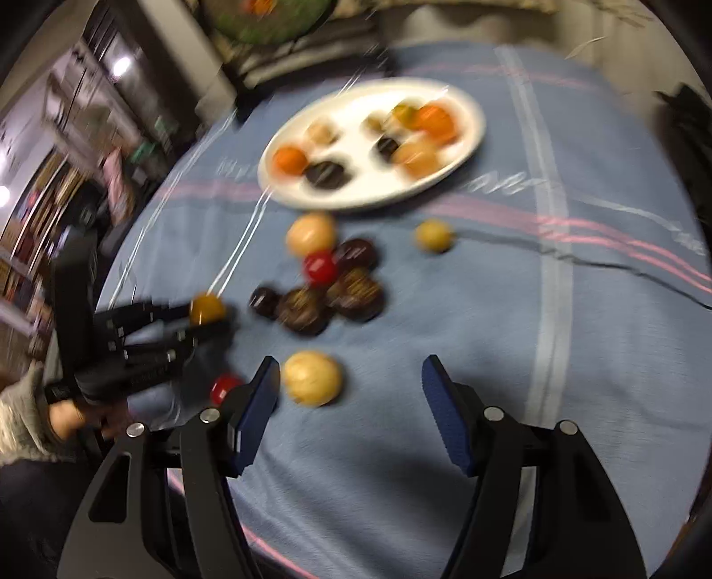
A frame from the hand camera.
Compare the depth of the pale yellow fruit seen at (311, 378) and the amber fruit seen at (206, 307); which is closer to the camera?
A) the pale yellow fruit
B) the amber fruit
A

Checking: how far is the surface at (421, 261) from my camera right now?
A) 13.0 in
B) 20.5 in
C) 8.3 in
C

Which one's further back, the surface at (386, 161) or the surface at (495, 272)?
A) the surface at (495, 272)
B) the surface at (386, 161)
B

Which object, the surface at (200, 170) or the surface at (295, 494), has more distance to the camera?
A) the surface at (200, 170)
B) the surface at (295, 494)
A

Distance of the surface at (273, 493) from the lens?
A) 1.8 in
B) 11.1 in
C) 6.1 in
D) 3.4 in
C

